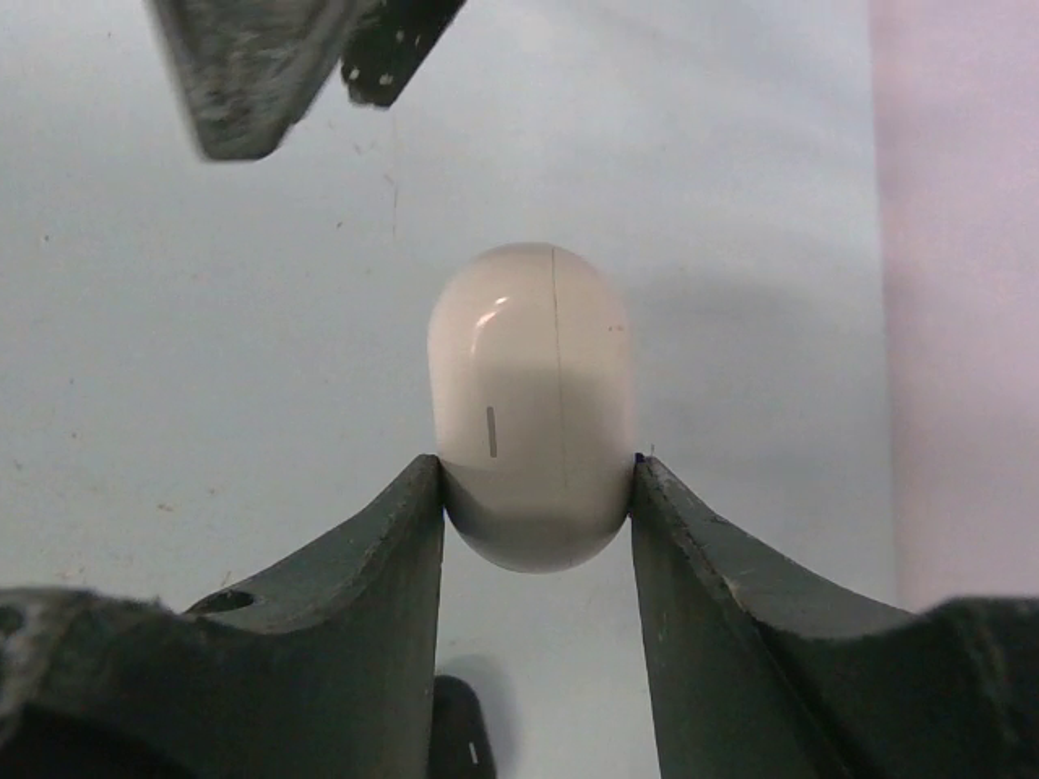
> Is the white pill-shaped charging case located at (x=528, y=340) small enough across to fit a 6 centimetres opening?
yes
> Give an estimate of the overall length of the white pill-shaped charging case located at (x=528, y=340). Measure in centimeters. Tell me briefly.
I make the white pill-shaped charging case located at (x=528, y=340) about 6.5 centimetres.
